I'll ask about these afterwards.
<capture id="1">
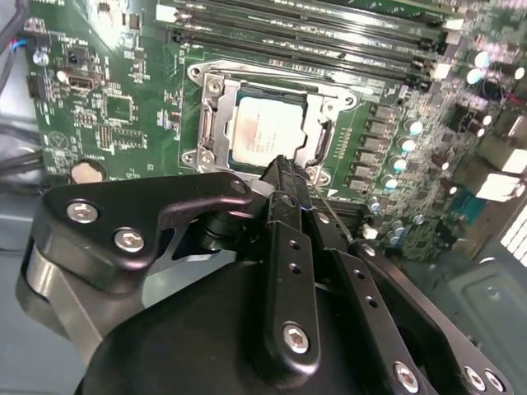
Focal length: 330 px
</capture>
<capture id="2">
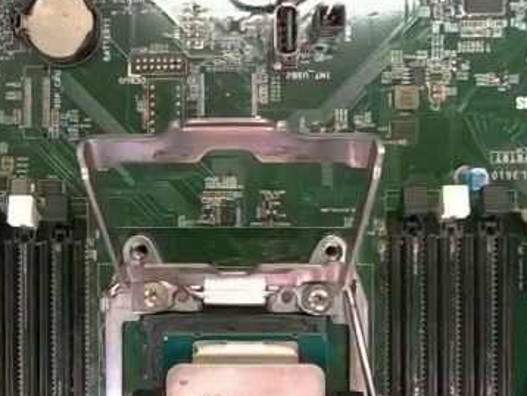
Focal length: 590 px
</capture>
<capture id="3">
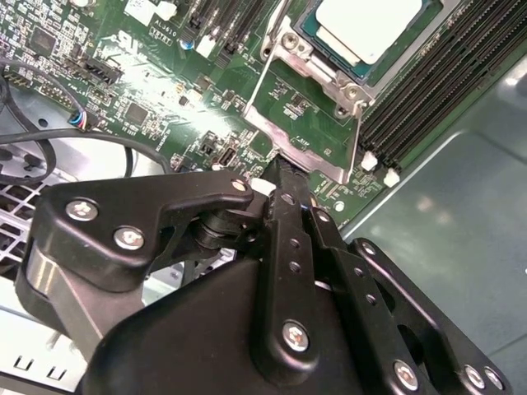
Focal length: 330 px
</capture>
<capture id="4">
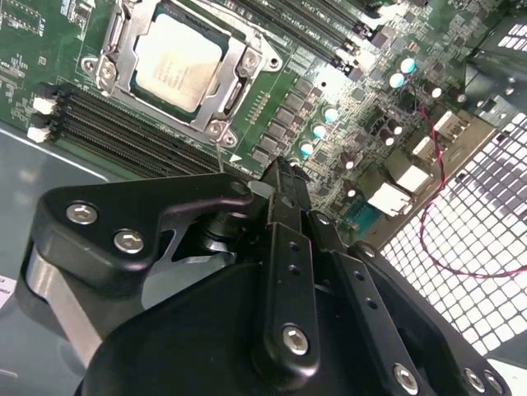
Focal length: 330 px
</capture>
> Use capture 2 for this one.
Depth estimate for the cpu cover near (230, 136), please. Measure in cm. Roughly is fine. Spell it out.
Seventeen centimetres.
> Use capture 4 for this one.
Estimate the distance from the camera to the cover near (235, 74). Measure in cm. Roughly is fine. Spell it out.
Nineteen centimetres.
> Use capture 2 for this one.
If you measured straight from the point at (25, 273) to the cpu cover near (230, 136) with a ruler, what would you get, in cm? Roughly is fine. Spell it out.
Seven centimetres.
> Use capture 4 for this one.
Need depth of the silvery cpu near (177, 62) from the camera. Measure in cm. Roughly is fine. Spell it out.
Eighteen centimetres.
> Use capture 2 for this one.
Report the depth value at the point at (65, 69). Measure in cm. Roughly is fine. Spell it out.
Seventeen centimetres.
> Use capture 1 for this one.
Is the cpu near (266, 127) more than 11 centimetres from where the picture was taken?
Yes.
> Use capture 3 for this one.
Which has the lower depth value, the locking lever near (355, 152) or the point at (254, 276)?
The point at (254, 276).
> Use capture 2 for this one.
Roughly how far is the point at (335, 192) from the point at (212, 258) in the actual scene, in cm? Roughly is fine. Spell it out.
Four centimetres.
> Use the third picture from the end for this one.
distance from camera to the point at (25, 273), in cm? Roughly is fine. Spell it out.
Sixteen centimetres.
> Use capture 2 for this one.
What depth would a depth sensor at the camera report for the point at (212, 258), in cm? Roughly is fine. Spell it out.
Seventeen centimetres.
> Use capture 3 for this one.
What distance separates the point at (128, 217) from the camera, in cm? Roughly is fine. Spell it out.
Seven centimetres.
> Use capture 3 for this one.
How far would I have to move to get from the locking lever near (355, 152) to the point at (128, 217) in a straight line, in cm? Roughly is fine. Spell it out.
Sixteen centimetres.
